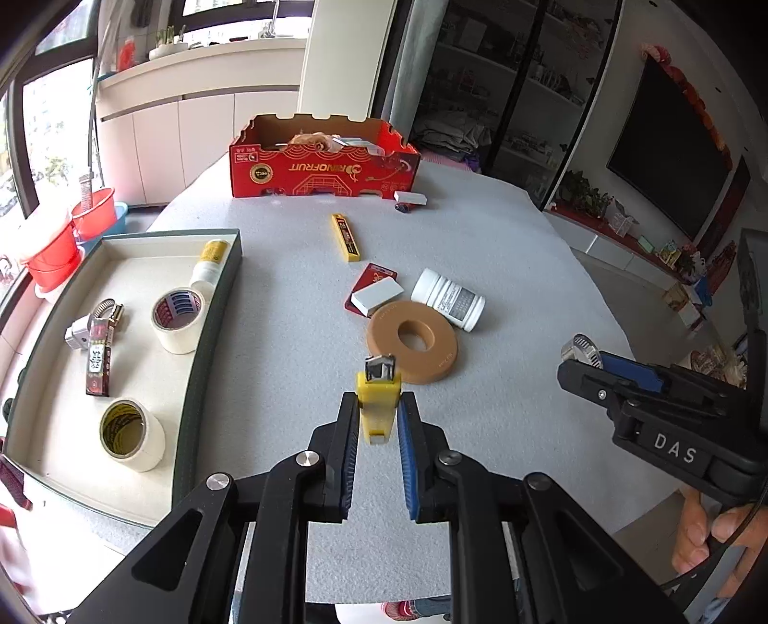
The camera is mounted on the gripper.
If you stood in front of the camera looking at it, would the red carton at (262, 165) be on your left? No
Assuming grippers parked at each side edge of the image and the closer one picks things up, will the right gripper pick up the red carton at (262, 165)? No
